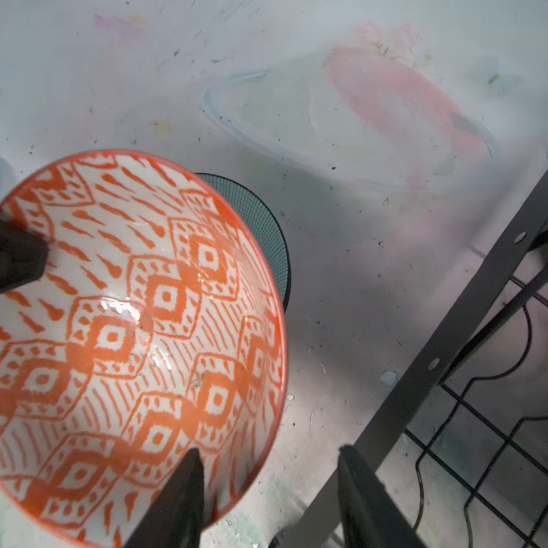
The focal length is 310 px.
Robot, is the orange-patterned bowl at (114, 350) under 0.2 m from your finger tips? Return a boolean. True
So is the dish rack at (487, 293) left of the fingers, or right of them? Right
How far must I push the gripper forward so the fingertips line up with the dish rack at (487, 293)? 0.096 m
